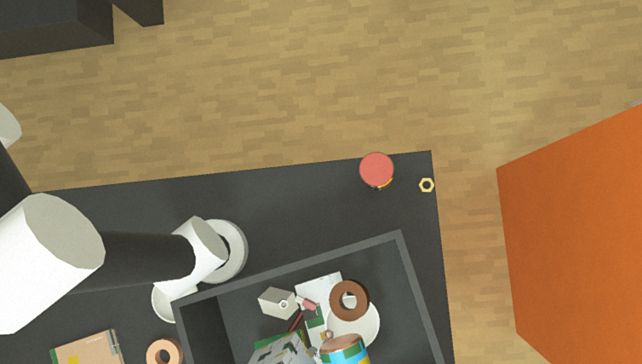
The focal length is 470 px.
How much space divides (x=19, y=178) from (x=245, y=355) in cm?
55.0

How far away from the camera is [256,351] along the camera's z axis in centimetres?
79.8

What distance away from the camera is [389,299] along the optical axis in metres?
0.901

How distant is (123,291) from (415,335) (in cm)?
59.7

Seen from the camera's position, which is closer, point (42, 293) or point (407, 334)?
point (42, 293)

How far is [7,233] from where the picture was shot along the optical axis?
1.407 feet

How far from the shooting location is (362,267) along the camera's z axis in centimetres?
91.2

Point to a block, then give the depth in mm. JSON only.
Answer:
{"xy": [272, 301], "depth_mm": 871}

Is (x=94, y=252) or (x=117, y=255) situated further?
(x=117, y=255)

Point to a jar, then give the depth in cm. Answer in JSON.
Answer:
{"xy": [376, 170], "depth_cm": 82.3}

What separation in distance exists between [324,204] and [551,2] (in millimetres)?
1244

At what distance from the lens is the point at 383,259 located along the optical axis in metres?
0.908

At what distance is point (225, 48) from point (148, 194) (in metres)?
0.943

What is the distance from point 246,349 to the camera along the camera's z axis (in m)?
0.931

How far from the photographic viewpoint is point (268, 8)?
175.6 cm

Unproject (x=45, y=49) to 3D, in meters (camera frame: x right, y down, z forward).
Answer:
(-1.056, -0.510, 1.820)

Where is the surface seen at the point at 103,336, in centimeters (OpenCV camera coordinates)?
(-44.1, 31.3, 96.5)

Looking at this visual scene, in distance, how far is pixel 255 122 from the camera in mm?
1729

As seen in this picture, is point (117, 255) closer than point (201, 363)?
Yes
